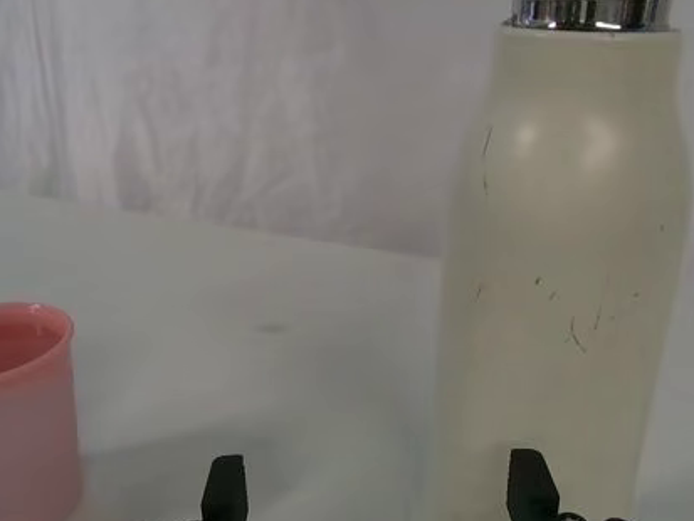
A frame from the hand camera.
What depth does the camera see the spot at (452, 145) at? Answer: 57.8 centimetres.
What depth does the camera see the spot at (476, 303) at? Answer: 17.9 centimetres.
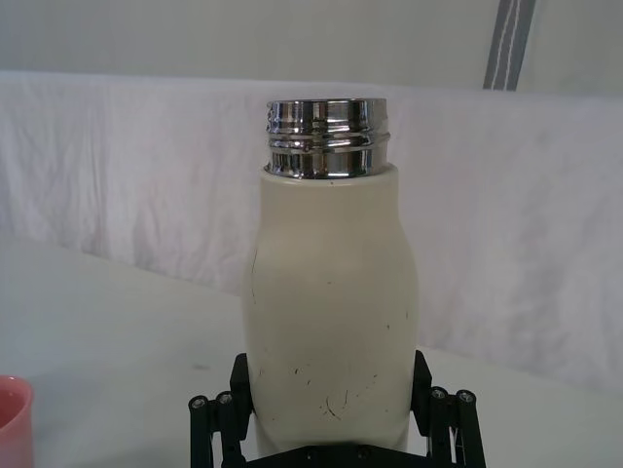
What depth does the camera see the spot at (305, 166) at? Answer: 11.6 centimetres.
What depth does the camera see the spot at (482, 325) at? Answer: 50.6 centimetres.
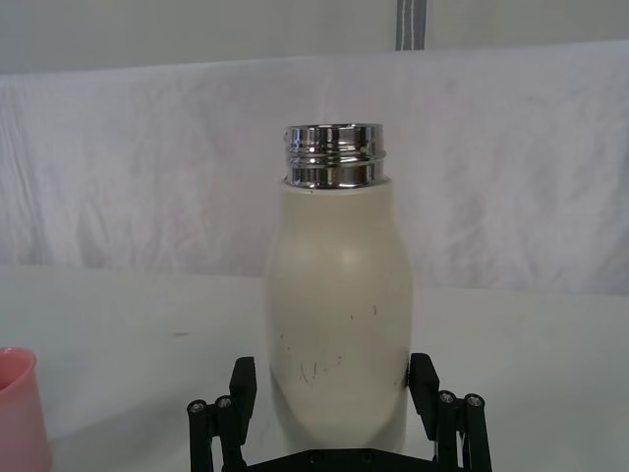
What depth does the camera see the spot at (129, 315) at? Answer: 48.8 centimetres.
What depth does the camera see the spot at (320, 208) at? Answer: 14.6 centimetres.
